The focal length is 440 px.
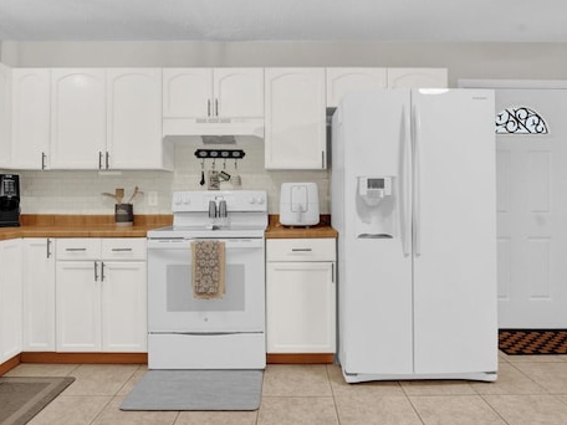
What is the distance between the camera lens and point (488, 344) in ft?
9.07

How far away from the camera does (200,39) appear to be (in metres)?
3.67

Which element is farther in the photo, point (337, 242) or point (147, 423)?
point (337, 242)

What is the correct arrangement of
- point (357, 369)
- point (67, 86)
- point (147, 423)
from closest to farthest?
1. point (147, 423)
2. point (357, 369)
3. point (67, 86)

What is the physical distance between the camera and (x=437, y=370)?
2.75 meters

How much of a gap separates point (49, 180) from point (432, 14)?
11.0ft

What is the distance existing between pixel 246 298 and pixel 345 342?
710 millimetres

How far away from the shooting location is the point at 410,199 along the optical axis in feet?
8.81

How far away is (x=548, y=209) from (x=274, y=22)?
112 inches

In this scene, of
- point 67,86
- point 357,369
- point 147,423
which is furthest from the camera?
point 67,86

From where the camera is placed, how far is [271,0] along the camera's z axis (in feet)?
9.79

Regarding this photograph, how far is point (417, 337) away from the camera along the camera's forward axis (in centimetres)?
274

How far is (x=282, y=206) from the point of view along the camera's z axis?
3366 mm

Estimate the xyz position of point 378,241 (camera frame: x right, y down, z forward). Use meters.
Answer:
(0.59, 0.18, 2.74)

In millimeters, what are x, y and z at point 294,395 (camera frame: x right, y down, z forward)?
(62, 1088, 2656)

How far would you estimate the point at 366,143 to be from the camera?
8.91 feet

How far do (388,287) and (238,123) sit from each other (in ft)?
5.41

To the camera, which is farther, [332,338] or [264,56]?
[264,56]

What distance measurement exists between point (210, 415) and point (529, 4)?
3392 mm

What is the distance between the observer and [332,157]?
3.35 m

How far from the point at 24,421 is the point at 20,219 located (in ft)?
6.26

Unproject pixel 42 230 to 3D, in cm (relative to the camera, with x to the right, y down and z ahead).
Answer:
(-170, 13, 311)

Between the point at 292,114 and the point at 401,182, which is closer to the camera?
the point at 401,182
